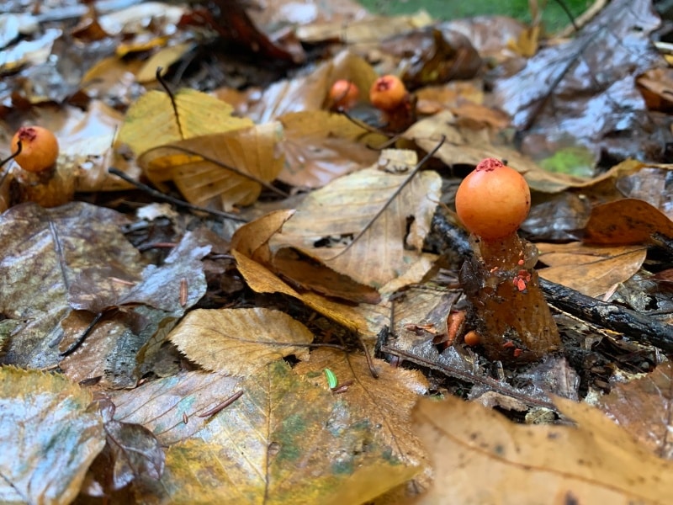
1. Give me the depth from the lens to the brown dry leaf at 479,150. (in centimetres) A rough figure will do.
26
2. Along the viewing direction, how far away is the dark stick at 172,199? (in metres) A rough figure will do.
0.24
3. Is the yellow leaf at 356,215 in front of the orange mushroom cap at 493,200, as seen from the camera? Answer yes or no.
no
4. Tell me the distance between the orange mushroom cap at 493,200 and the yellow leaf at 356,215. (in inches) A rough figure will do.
3
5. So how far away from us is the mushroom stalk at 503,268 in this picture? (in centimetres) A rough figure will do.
18
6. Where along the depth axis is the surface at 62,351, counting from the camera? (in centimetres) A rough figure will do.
19
